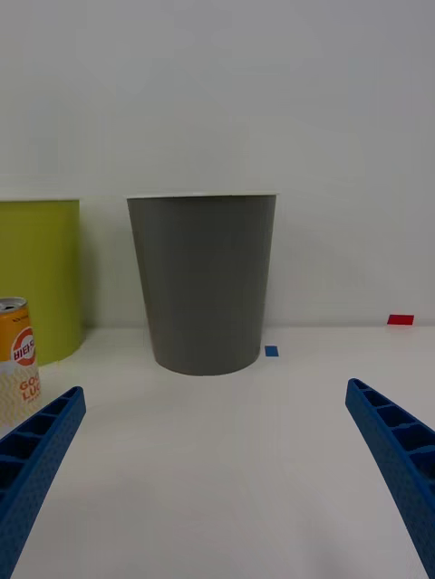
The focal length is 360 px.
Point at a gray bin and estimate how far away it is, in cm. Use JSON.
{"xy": [201, 280], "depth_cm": 41.9}
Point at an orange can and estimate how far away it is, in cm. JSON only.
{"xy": [16, 362], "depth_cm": 31.9}
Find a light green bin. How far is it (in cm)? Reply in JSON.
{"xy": [39, 271], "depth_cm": 46.4}
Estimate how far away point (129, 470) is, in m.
0.30
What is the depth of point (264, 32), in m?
0.50
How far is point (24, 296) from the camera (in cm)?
45.9
